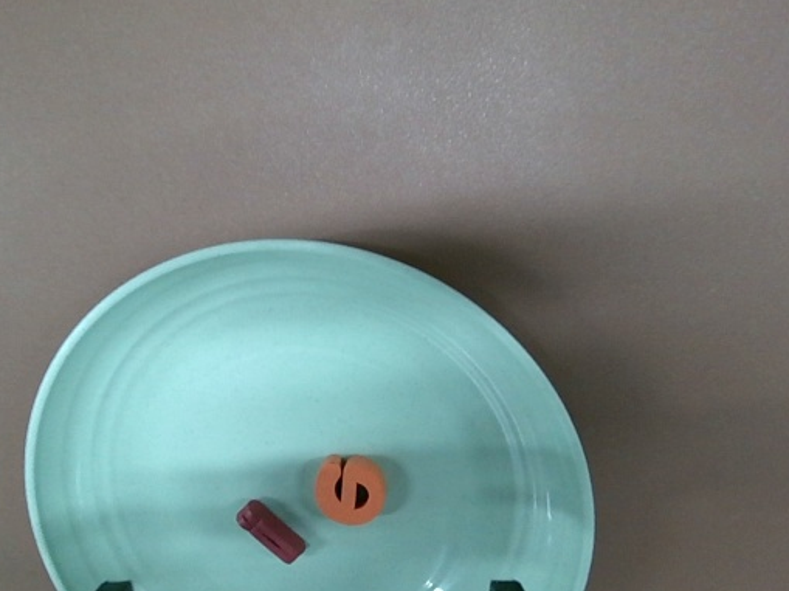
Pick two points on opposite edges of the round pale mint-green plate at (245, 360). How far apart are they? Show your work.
True size ≈ 19.2 cm
Edge pixels: (27, 486), (589, 486)
Apparent size = 589 − 27 = 562 px
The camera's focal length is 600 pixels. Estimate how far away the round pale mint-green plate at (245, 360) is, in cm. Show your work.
Depth = focal length × true size / apparent size = 600 × 19.2 / 562 = 20.5 cm
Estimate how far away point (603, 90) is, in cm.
17.8
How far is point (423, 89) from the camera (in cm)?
18.4
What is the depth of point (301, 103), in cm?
19.0
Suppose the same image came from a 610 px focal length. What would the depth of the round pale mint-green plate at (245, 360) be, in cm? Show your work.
Depth = focal length × true size / apparent size = 610 × 19.2 / 562 = 20.8 cm
